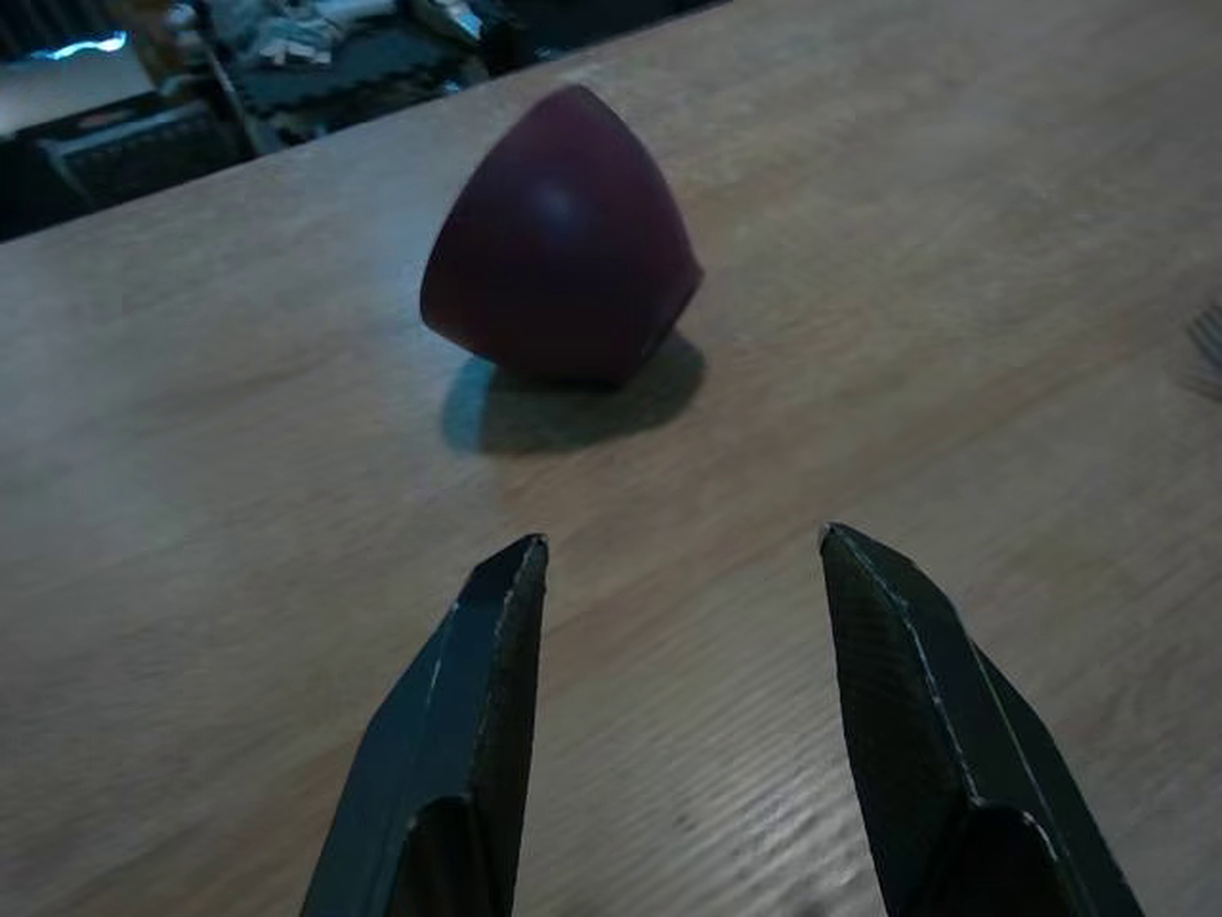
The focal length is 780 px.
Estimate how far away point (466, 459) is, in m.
0.240
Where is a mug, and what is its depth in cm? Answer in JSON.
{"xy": [558, 241], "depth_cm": 21.4}
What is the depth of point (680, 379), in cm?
25.6
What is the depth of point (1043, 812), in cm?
6.3
